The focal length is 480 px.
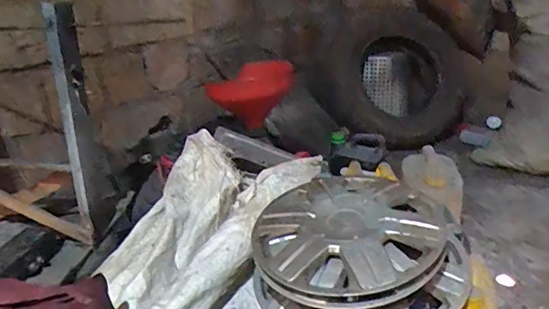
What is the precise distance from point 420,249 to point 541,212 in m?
1.123

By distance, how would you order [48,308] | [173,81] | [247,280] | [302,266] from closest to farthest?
[48,308], [302,266], [247,280], [173,81]

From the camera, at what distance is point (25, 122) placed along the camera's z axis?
4.423 ft

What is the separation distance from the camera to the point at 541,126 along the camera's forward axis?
198.4cm

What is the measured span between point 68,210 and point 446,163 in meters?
1.059

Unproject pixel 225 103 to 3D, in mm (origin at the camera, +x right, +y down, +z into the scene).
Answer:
(-133, -140, 1294)

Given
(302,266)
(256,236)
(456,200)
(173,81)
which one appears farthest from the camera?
(173,81)

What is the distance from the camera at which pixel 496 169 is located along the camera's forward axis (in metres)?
2.034

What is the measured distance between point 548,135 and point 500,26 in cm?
61.9

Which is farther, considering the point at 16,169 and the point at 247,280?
the point at 16,169

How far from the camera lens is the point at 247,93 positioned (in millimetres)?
1286

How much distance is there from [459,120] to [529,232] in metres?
1.066

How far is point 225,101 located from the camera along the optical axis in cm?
128.9

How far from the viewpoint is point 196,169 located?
42.22 inches

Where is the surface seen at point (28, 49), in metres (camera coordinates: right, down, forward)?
(-0.657, -0.280, 1.271)

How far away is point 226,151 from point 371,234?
1.256 ft

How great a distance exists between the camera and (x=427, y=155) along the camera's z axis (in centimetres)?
143.0

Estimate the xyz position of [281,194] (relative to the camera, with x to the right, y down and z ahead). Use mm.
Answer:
(16, 86, 1025)

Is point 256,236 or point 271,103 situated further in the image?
point 271,103

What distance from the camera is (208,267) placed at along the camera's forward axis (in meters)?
0.909

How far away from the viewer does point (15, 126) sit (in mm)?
1376

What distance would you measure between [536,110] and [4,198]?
1982 mm

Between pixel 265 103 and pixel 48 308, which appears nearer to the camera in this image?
pixel 48 308
